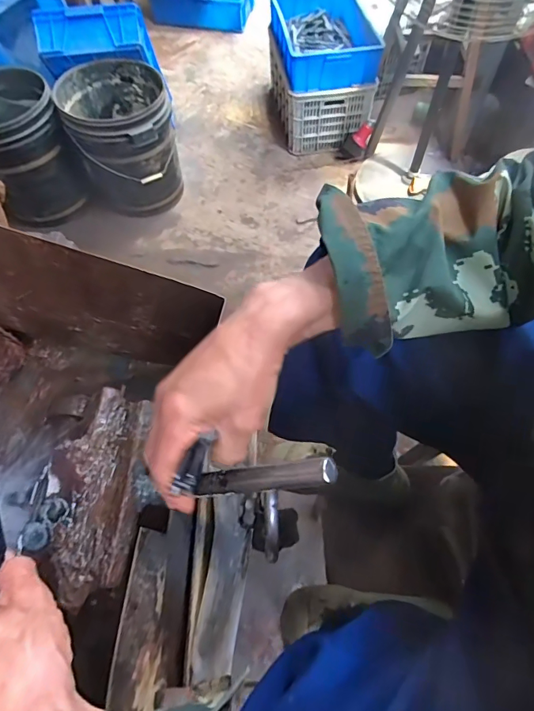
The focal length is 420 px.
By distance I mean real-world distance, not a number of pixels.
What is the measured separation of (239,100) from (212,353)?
2285 millimetres

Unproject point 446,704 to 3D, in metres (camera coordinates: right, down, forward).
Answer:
(0.121, 0.233, 0.292)

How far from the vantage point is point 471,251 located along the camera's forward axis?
0.295m

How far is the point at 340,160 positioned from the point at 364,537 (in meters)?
1.702

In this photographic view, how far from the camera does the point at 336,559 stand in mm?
707

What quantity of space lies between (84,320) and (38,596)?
31.2 centimetres

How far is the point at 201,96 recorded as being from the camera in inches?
85.75

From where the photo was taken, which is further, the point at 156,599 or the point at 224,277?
the point at 224,277

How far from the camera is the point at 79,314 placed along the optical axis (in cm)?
50.3

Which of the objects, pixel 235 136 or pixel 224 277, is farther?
pixel 235 136

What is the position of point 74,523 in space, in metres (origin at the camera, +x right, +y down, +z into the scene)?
(-0.156, 0.135, 0.366)

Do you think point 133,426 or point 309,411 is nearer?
point 133,426

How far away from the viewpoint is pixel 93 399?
416mm

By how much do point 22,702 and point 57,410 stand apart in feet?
1.088

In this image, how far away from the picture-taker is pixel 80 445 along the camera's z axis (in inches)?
15.27

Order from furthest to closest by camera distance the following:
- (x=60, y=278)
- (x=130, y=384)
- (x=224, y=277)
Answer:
(x=224, y=277), (x=130, y=384), (x=60, y=278)

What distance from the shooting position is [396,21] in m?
1.633

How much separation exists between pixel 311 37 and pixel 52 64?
3.761ft

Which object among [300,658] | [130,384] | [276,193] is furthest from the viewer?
[276,193]

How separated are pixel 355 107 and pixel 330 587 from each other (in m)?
1.803

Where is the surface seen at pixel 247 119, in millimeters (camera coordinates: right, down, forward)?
(-94, -1204, 2082)

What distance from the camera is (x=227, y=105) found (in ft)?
6.975

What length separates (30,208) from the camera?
1.654m
